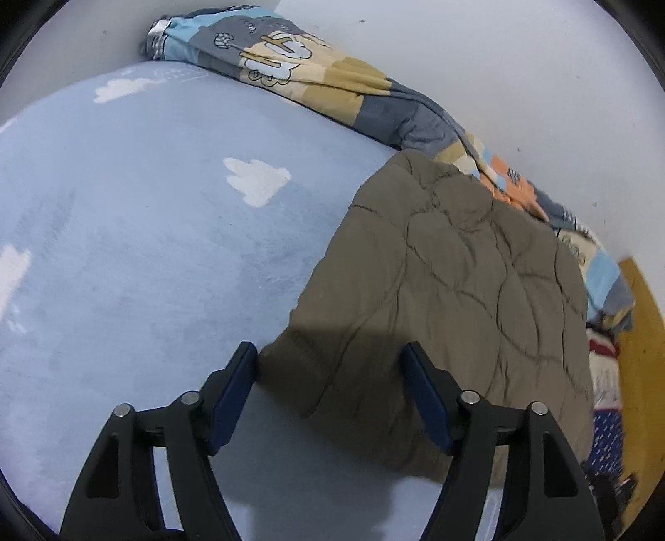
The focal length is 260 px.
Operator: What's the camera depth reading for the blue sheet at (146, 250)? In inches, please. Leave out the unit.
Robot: 6.2
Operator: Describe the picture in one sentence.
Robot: Two black gripper fingers with blue pads reach toward a brownish-olive quilted cloth item lying on a light blue sheet with white cloud shapes, with patterned fabric along the wall behind it.
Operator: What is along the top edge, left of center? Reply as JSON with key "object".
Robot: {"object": "multicolored patchwork-print fabric"}
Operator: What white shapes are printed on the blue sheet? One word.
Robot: Clouds
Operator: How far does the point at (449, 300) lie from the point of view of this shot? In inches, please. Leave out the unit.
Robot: 5.7
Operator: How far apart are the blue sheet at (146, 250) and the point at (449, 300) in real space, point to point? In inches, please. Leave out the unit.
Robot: 8.6
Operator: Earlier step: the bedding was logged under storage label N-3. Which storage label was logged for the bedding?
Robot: The bedding was logged under label N-3.
